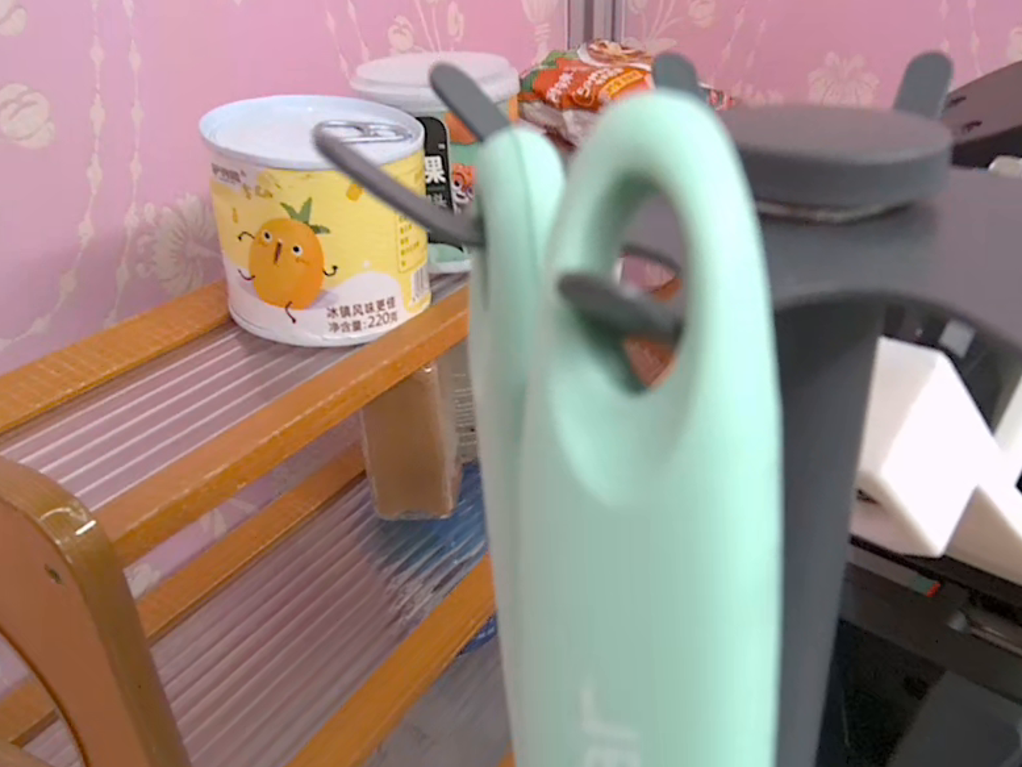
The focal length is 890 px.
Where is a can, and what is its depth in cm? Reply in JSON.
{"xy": [322, 255], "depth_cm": 30.1}
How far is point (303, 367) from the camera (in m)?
0.311
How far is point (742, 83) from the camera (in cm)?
68.4
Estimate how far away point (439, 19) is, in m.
0.564
